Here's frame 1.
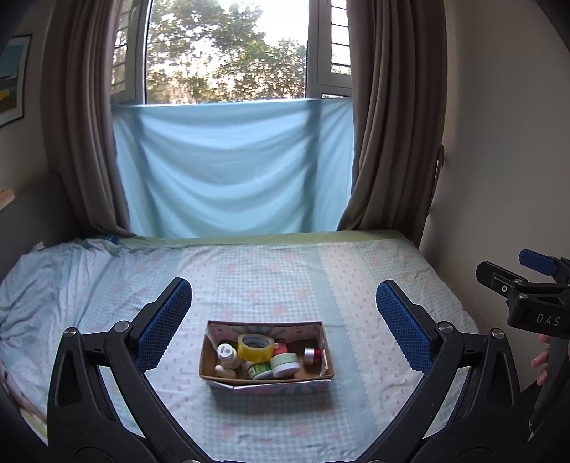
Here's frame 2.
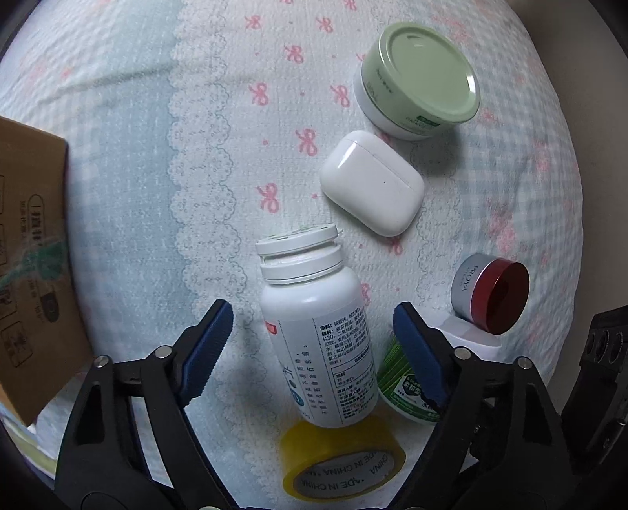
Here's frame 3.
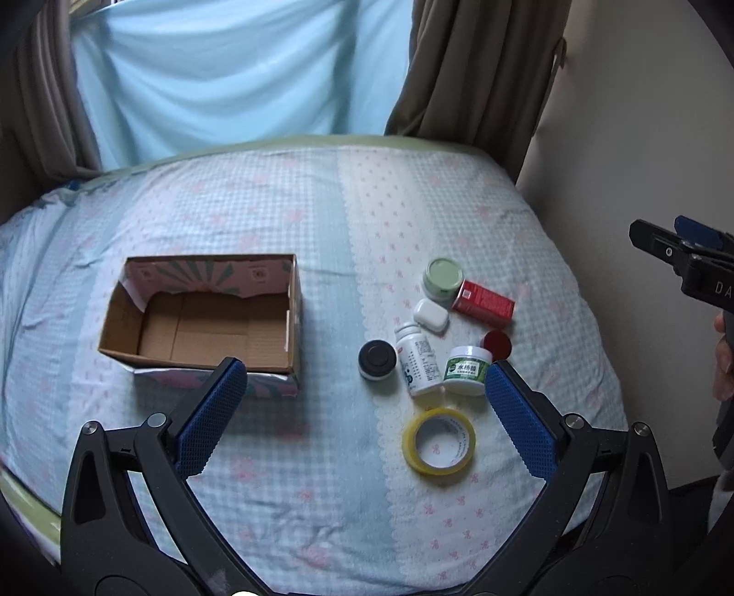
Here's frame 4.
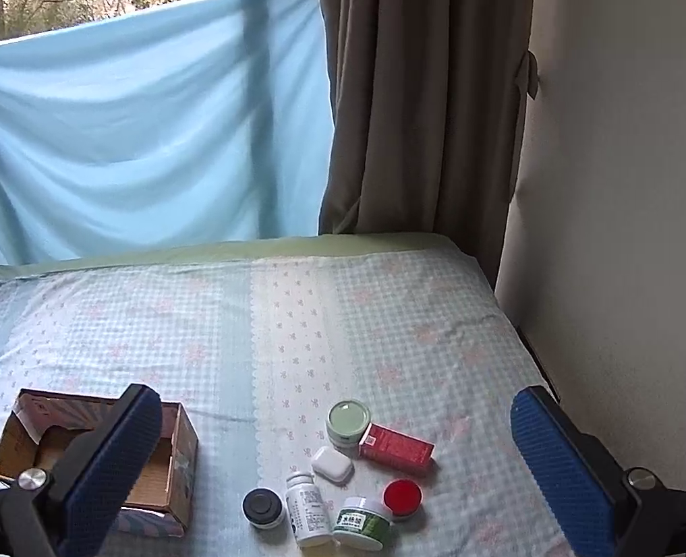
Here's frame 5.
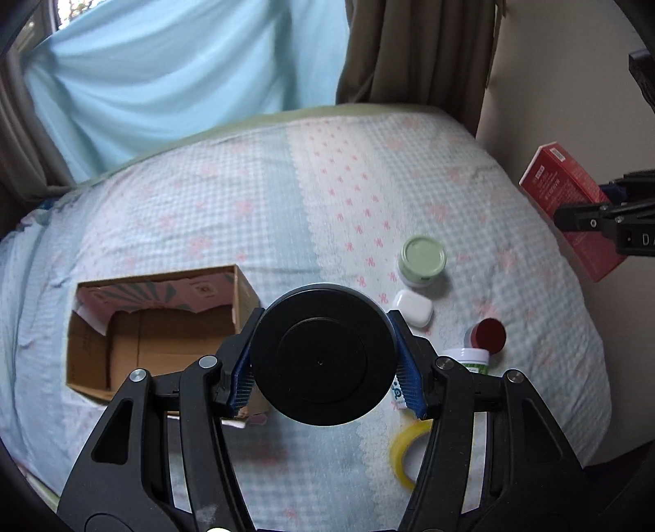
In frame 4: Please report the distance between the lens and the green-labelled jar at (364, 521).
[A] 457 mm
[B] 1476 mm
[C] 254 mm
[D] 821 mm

[A]

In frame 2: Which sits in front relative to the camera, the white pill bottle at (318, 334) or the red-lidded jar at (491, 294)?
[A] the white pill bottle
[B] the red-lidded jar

[A]

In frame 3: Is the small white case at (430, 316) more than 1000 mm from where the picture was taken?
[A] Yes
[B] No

[B]

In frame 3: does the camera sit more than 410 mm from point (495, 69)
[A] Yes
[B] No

[A]

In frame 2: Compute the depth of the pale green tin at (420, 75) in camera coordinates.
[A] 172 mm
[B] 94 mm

[B]

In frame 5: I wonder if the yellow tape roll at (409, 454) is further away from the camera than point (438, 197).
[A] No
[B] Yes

[A]

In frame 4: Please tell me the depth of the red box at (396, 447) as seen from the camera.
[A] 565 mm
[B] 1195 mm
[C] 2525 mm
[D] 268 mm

[A]

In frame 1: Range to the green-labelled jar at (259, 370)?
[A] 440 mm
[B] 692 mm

[A]

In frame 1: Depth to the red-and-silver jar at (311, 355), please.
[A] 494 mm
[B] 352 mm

[A]

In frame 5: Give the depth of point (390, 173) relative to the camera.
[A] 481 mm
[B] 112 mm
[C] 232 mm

[A]

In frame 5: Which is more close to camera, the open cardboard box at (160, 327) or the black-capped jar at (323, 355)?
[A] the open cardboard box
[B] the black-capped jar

[B]

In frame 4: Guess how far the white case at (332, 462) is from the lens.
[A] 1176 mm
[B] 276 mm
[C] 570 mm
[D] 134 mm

[C]

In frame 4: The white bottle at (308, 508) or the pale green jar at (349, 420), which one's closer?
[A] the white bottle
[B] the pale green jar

[A]

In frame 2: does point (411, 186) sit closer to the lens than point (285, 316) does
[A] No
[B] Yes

[A]

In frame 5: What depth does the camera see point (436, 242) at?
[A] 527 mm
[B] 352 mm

[B]

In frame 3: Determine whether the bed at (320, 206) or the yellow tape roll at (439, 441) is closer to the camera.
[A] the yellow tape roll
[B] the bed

[A]

